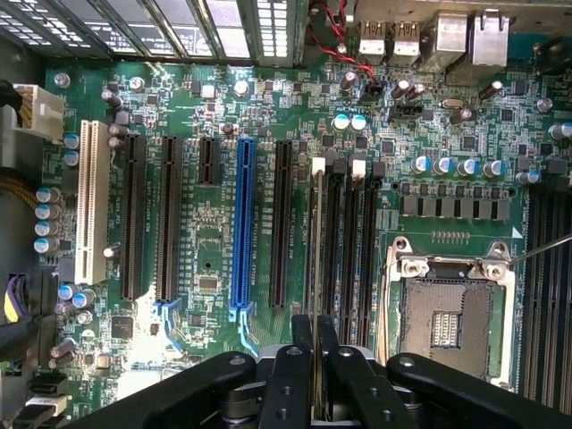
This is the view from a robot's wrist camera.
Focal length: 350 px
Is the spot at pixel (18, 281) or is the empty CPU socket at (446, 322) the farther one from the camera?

the empty CPU socket at (446, 322)

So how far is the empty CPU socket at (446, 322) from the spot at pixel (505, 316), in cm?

about 3.4 centimetres

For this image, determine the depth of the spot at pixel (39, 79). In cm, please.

about 19.3 centimetres

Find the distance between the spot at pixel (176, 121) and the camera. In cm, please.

about 19.6 centimetres

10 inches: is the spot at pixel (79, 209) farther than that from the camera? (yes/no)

no

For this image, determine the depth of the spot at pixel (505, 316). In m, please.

about 0.197 metres

